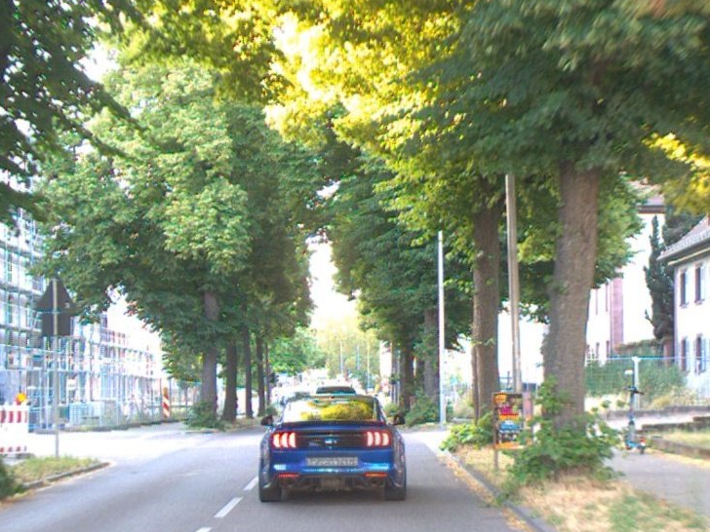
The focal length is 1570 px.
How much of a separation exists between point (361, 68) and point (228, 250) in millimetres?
22154

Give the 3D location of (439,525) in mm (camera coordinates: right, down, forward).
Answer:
(945, 2773, 17495)

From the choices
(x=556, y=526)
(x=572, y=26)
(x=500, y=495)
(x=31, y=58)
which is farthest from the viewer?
(x=31, y=58)

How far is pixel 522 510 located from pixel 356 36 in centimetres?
1036

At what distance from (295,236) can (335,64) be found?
40.6m

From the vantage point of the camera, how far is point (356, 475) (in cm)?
1917

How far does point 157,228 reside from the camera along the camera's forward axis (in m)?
57.9

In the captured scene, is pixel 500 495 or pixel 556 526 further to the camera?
pixel 500 495

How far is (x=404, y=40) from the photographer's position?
29.7 metres

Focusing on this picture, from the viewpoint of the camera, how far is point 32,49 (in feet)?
76.4

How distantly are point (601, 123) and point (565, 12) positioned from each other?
13.9 ft

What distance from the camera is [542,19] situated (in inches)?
595

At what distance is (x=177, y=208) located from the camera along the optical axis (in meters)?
53.6

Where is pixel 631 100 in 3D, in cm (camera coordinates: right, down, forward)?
(337, -192, 1926)

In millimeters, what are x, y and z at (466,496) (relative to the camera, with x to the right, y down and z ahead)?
(1560, 3053, 21743)

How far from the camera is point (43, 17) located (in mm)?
23130

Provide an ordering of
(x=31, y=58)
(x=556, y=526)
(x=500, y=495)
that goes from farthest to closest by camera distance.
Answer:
(x=31, y=58) > (x=500, y=495) > (x=556, y=526)

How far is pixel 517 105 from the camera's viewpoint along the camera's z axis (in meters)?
18.2

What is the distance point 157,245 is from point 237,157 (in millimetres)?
4674

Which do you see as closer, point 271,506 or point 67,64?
point 271,506

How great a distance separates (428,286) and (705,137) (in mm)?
35902

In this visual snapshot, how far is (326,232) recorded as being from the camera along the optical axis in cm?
6898
